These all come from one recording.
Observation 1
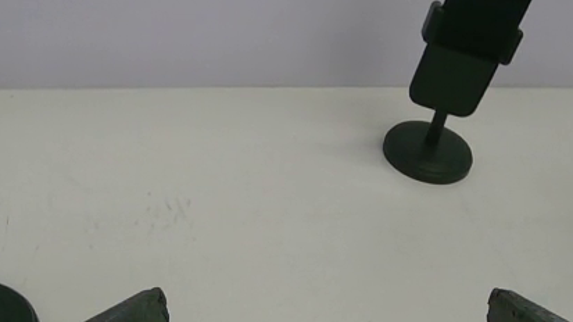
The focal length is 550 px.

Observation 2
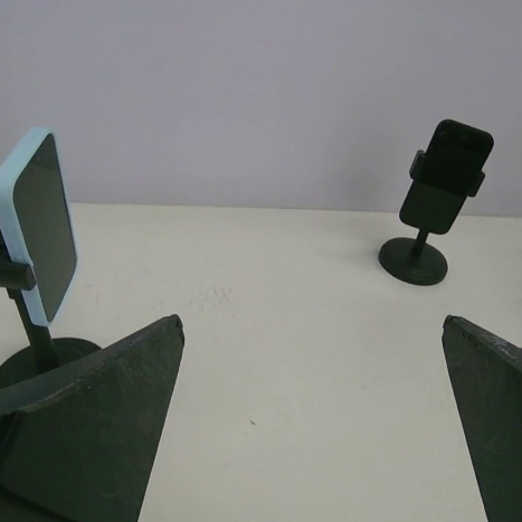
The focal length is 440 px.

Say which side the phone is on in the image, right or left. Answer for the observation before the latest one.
right

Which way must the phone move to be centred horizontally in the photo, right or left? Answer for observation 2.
right

